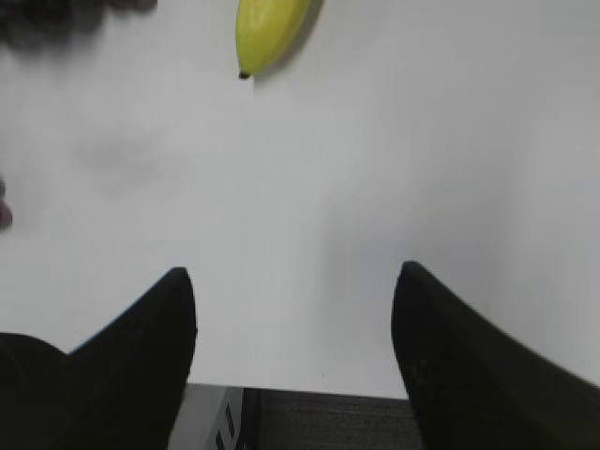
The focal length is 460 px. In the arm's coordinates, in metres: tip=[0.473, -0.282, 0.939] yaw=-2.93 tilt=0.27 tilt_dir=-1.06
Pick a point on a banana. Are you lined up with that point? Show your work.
Banana: pixel (269, 23)
Spot straight below the gripper: (314, 207)
Offset right in the image ≈ -0.021 m
Offset up in the image ≈ 0.098 m
Image right, in the arm's axes = (cos(yaw), sin(yaw)) = (cos(-2.93), sin(-2.93)) = (-0.978, -0.210)
Image up, in the arm's axes = (-sin(yaw), cos(yaw)) = (0.210, -0.978)
Move = offset right × image right + offset up × image up = -0.021 × (-0.978, -0.210) + 0.098 × (0.210, -0.978) = (0.041, -0.091) m
Target = tip + move = (0.473, -0.282) + (0.041, -0.091) = (0.514, -0.373) m
Length of the move = √(0.041² + (-0.091)²) = 0.100 m
Lined up (within 0.02 m)? 0.100 ≥ 0.02, so no
